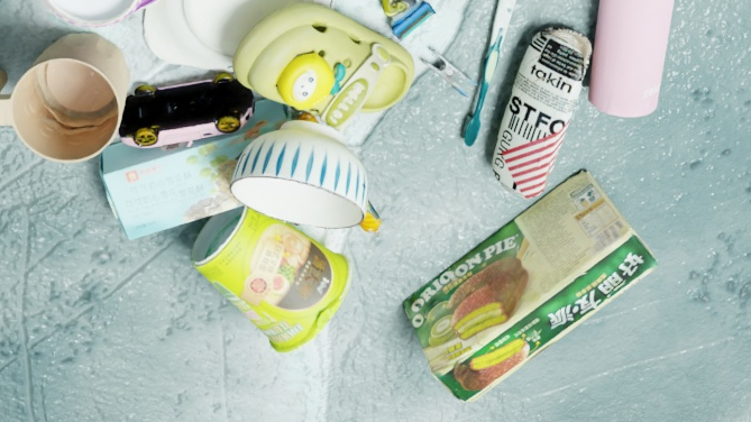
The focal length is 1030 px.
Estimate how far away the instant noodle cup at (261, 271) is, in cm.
96.4
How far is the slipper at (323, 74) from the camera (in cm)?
87.9
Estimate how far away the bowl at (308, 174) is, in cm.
87.1
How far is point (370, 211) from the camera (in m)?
0.972
